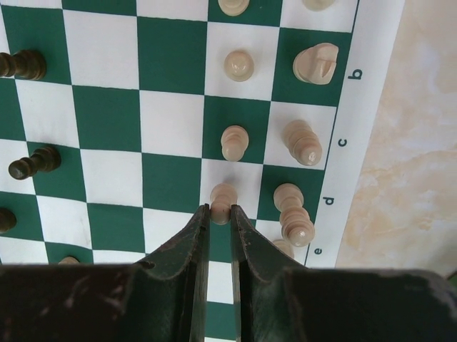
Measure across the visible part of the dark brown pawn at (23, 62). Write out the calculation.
Physical span ≈ 1.4 cm
Edges: (23, 50), (23, 77)
Span in pixels = 77 − 50 = 27 px
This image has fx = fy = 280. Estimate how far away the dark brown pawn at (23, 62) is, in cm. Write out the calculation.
Depth = focal length × physical span ÷ span in pixels = 280 × 1.4 ÷ 27 = 14.5 cm
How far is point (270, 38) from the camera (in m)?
0.143
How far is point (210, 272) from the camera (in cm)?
19.8
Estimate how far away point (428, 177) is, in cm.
16.4
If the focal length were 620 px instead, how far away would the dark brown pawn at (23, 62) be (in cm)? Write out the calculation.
Depth = focal length × physical span ÷ span in pixels = 620 × 1.4 ÷ 27 = 32.1 cm
